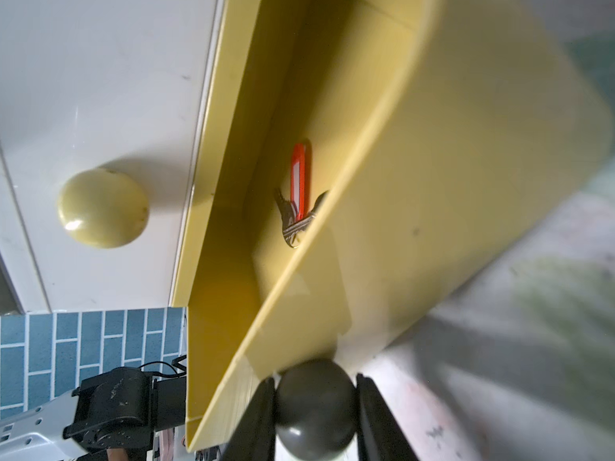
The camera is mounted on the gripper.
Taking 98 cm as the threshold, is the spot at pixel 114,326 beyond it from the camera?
Nope.
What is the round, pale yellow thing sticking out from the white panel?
It is a knob for pulling the panel open.
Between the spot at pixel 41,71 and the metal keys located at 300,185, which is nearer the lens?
The spot at pixel 41,71.
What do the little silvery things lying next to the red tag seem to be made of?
Metal
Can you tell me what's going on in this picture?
A gripper is at the dark round knob of an open yellow drawer that has some keys with a red tag inside, next to a white panel and a blue tiled wall.
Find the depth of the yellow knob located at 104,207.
9.2 cm.
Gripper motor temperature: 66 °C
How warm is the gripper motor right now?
The gripper motor is at 66 °C.
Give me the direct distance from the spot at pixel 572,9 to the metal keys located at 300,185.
12.3 cm.
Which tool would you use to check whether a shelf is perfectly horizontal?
A spirit level
